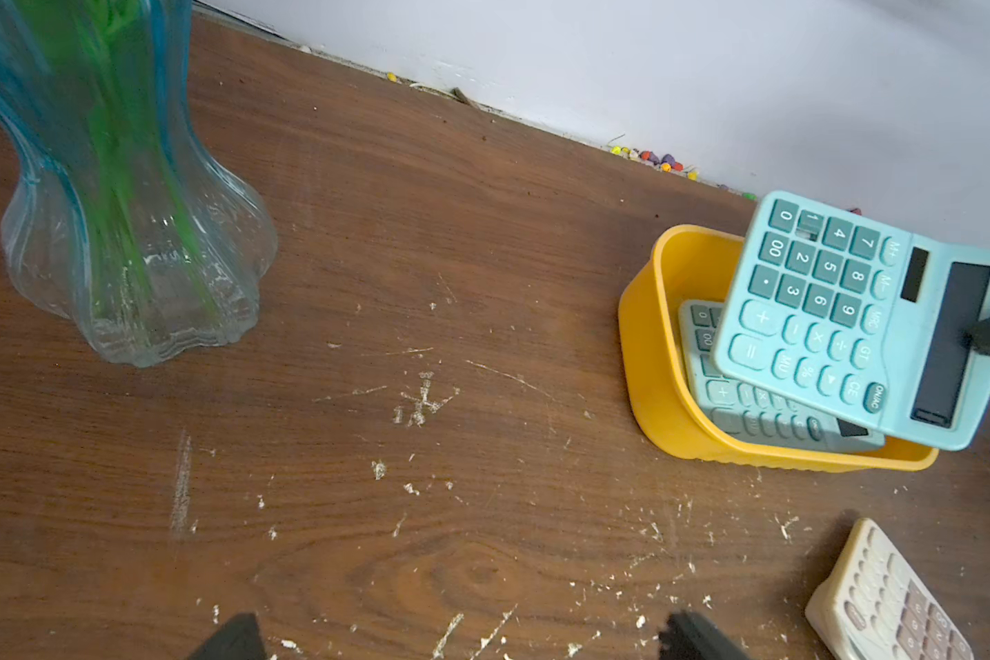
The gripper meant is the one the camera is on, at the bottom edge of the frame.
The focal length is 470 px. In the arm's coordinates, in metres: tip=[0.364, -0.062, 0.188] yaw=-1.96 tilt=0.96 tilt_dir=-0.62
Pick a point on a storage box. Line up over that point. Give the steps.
Storage box: pixel (652, 383)
Where the gripper would land: (353, 625)
Gap right in the image ≈ 0.183 m
Gap up in the image ≈ 0.139 m
Image right, in the arm's axes = (cos(yaw), sin(yaw)) = (cos(-1.96), sin(-1.96)) = (-0.379, -0.925)
Image up, in the arm's axes = (-sin(yaw), cos(yaw)) = (0.925, -0.379)
Move = gap right × image right + gap up × image up = 0.183 × (-0.379, -0.925) + 0.139 × (0.925, -0.379) = (0.059, -0.222) m
New position = tip + move = (0.364, -0.062) + (0.059, -0.222) = (0.423, -0.284) m
Distance to move = √(0.059² + (-0.222)²) = 0.230 m
Lined up to begin with (within 0.02 m)? 0.230 ≥ 0.02, so no
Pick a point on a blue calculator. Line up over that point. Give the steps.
Blue calculator: pixel (830, 310)
Where the gripper would land: (353, 625)
Gap right in the image ≈ 0.259 m
Gap up in the image ≈ 0.162 m
Image right, in the arm's axes = (cos(yaw), sin(yaw)) = (cos(-1.96), sin(-1.96)) = (-0.379, -0.925)
Image up, in the arm's axes = (-sin(yaw), cos(yaw)) = (0.925, -0.379)
Move = gap right × image right + gap up × image up = 0.259 × (-0.379, -0.925) + 0.162 × (0.925, -0.379) = (0.052, -0.301) m
New position = tip + move = (0.364, -0.062) + (0.052, -0.301) = (0.416, -0.363) m
Distance to move = √(0.052² + (-0.301)²) = 0.305 m
Lined up to begin with (within 0.02 m)? 0.305 ≥ 0.02, so no
